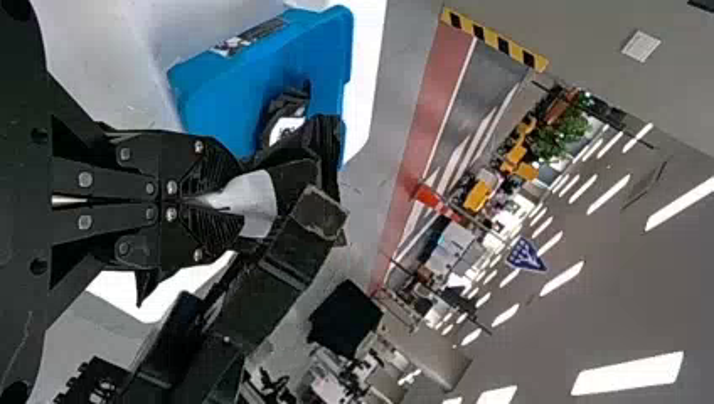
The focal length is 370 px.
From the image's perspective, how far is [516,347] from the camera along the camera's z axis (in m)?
4.93

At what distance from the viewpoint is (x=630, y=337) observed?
312.8 centimetres

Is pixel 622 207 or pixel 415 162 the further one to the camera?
pixel 622 207

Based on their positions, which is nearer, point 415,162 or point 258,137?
point 258,137

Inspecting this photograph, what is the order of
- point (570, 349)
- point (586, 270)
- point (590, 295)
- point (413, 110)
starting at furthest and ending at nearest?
point (586, 270) > point (590, 295) > point (570, 349) > point (413, 110)

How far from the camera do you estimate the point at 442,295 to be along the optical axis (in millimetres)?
7818

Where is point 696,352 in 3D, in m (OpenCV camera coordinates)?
(2.301, 1.035, 2.460)

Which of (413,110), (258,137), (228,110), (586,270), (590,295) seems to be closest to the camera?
(228,110)

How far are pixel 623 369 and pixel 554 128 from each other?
7422 mm

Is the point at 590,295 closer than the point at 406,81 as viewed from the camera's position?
No

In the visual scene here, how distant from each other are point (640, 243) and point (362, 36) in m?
4.88

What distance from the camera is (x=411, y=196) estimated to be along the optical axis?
17.146 feet

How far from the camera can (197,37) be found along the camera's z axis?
374mm

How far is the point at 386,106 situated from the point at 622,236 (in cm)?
381.8

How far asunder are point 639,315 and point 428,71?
2896 millimetres

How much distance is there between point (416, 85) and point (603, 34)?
140.6 cm

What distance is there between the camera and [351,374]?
6.13 m

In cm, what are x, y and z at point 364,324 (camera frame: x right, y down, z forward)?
(9.4, 163.2, 480.2)

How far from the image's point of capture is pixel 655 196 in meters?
4.68

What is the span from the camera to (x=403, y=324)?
6.82 meters

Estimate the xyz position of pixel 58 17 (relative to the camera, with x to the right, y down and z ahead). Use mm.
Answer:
(-229, -140, 276)

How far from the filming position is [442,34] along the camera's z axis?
2.87 m

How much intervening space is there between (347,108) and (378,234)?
433.5 cm
